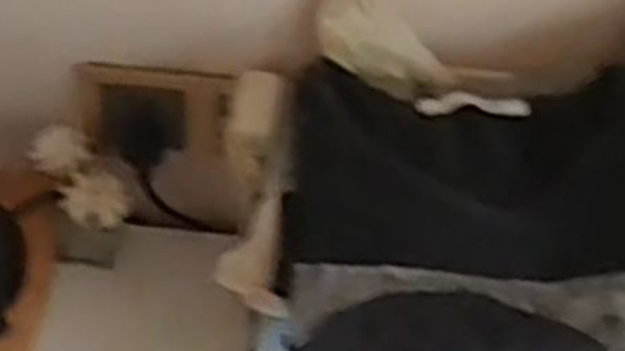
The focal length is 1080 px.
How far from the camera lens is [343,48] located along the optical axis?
66.0cm

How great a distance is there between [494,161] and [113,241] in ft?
1.045

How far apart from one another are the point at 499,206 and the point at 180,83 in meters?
0.242

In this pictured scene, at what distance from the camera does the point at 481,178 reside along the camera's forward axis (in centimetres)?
59.2

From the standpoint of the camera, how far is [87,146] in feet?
2.415

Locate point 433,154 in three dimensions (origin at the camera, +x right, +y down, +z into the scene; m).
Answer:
(0.067, -0.012, 0.600)

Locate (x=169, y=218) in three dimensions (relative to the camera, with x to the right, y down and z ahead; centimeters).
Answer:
(-10.4, 3.1, 78.4)

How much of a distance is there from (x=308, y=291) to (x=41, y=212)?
307 millimetres

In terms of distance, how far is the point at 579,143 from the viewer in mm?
592

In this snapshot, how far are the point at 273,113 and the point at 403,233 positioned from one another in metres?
0.141

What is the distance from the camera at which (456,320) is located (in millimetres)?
534

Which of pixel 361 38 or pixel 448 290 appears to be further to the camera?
pixel 361 38

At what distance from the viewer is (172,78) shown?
714 millimetres

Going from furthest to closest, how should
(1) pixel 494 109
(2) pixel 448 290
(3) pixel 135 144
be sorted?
(3) pixel 135 144 → (1) pixel 494 109 → (2) pixel 448 290

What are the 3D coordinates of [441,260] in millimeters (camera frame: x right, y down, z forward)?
(66, 44, 560)

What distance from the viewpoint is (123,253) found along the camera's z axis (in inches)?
31.19

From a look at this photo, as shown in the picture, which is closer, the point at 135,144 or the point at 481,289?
the point at 481,289

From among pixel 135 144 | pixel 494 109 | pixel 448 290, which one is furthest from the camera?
pixel 135 144

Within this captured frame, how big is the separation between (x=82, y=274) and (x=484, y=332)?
1.127 ft

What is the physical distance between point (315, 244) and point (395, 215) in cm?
4.8

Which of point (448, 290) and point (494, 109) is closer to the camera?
point (448, 290)

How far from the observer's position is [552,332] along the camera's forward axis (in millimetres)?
541

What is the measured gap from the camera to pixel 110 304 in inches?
30.31
